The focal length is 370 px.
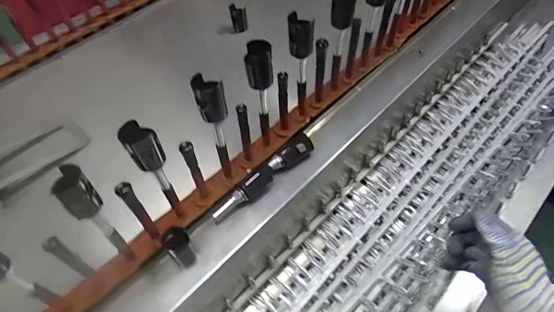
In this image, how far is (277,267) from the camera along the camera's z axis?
0.74 m

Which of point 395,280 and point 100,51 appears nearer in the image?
point 395,280

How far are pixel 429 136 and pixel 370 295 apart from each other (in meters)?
0.42

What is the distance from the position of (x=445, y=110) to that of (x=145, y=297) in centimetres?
81.2

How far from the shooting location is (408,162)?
2.821ft

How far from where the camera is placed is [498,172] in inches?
32.38

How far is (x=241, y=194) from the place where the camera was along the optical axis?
0.65 m

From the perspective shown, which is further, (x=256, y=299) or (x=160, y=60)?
(x=160, y=60)

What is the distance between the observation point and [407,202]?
2.671 feet

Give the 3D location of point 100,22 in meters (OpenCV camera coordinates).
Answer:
(-0.471, -0.356, 0.981)

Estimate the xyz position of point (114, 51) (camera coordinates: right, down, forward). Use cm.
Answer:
(-45.2, -28.9, 101.8)

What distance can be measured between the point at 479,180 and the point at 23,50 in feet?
3.64

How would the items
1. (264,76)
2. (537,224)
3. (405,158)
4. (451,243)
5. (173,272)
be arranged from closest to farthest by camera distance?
(451,243) < (264,76) < (173,272) < (405,158) < (537,224)

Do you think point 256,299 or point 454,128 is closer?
point 256,299

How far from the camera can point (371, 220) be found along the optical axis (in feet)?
2.50

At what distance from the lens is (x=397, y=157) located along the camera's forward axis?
880mm

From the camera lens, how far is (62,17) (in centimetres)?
92.7

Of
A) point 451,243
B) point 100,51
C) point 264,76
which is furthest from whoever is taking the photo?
point 100,51

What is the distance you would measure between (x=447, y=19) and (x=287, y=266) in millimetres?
736

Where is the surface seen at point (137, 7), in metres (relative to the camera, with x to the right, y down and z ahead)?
(-0.387, -0.411, 1.015)

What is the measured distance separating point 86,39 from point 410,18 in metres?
0.83

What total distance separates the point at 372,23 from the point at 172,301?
65.9 centimetres

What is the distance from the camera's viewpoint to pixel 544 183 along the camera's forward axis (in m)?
1.04
